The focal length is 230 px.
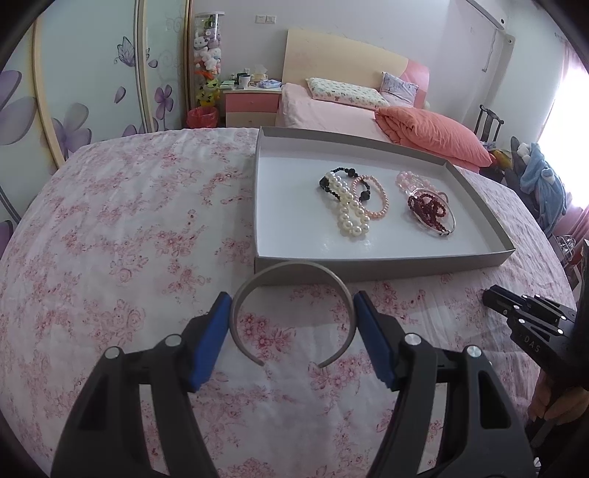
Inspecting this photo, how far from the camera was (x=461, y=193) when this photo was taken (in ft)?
0.941

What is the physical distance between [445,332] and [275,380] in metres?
0.144

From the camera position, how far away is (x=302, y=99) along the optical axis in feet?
4.555

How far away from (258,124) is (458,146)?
1492mm

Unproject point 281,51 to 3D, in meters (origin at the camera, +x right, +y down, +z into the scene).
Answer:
(-0.103, -1.630, 1.450)

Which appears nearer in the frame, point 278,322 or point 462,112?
point 278,322

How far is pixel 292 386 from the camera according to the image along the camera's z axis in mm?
119

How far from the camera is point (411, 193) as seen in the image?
9.76 inches

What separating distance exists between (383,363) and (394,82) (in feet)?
7.463

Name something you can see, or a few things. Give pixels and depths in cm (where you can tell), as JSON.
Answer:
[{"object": "grey tray", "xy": [368, 267], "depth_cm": 15.3}, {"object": "bed", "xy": [331, 107], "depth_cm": 134.1}, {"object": "silver open cuff bangle", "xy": [293, 270]}, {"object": "nightstand", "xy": [250, 103], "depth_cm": 153.7}, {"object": "pink flowered cloth", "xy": [129, 238], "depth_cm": 16.8}, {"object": "white pearl bracelet", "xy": [349, 217]}]

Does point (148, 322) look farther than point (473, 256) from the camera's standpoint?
No

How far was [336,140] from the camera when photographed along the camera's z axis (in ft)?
0.936

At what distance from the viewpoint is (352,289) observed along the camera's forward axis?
0.169 m

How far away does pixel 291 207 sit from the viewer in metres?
0.217

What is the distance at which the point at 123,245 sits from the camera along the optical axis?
6.40 inches

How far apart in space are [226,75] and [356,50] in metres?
1.180

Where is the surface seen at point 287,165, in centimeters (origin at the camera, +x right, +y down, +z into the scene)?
(-0.7, -9.0, 26.4)

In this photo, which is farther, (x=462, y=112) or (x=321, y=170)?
(x=462, y=112)
